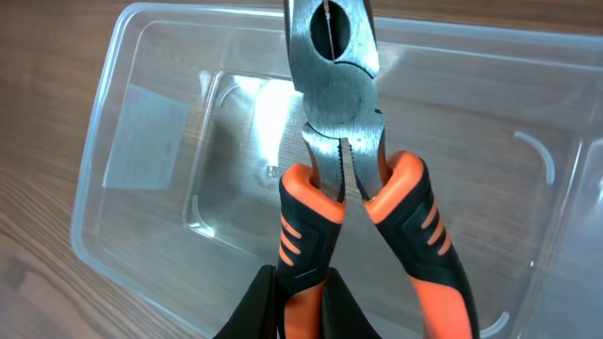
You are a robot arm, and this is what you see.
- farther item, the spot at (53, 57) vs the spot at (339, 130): spot at (53, 57)
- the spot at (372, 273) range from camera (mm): 237
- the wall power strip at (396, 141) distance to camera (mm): No wall power strip in view
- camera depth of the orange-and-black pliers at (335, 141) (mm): 74
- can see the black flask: No
